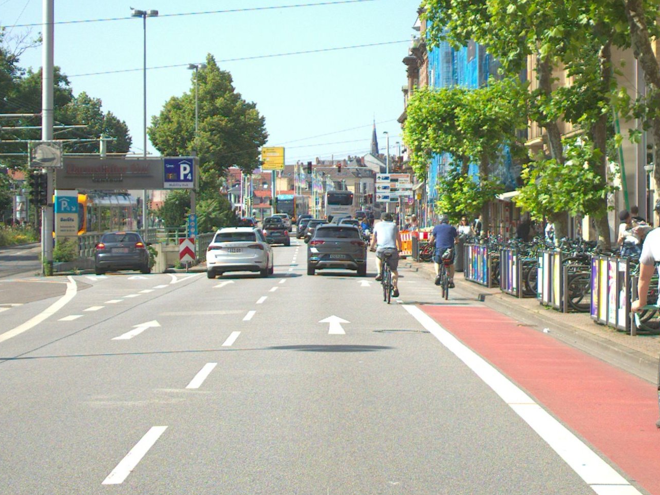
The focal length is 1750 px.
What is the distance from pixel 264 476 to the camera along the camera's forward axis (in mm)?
10664

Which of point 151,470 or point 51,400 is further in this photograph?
point 51,400

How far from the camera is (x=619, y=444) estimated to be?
489 inches

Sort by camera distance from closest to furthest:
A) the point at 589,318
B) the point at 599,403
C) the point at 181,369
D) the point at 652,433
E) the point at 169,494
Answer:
the point at 169,494
the point at 652,433
the point at 599,403
the point at 181,369
the point at 589,318

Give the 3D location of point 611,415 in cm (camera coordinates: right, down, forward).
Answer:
(231, 137, 1436)

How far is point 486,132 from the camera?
5588 cm

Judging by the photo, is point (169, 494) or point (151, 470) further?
point (151, 470)

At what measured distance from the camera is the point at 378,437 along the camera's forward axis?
493 inches

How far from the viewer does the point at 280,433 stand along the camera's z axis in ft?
41.7

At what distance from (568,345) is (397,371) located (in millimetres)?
5432

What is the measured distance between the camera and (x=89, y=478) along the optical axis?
1061cm

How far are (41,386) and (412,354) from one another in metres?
5.35

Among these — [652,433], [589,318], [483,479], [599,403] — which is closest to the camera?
[483,479]

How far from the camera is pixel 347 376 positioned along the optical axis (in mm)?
17560

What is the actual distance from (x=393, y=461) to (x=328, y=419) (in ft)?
7.68

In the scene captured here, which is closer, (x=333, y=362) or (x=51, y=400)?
(x=51, y=400)

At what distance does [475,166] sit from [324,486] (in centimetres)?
5529

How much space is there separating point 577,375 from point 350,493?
341 inches

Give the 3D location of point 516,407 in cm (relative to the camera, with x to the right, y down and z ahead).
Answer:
(159, 136, 1496)

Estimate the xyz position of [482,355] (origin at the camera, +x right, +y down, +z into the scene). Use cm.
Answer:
(181, 128, 2079)

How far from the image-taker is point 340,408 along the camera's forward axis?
47.7 ft

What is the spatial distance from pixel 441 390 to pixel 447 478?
5579 mm

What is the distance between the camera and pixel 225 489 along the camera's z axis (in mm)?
10209
